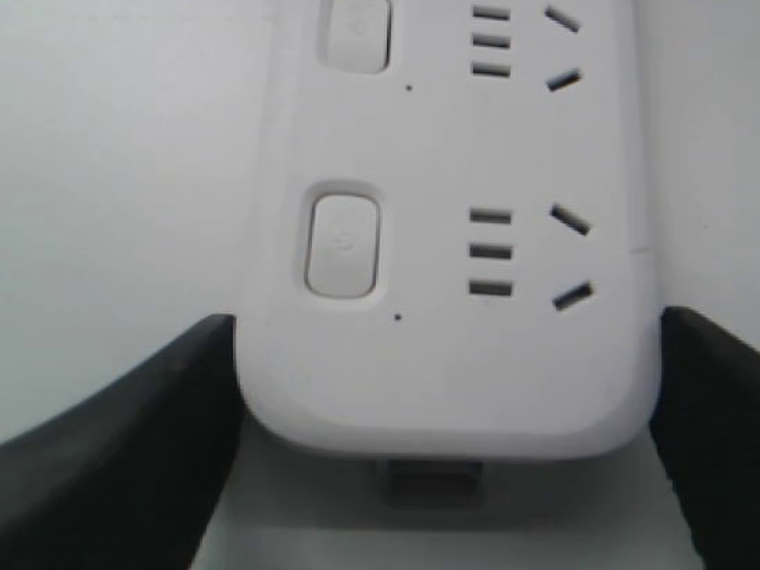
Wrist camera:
Prompt: What 3D move, in the hand's own frame, puts the fingertips on the strip at (444, 376)? Report lengths in centimetres. Roughly is fine. Positive means right and down and forward.
Response: +0, -1, -1

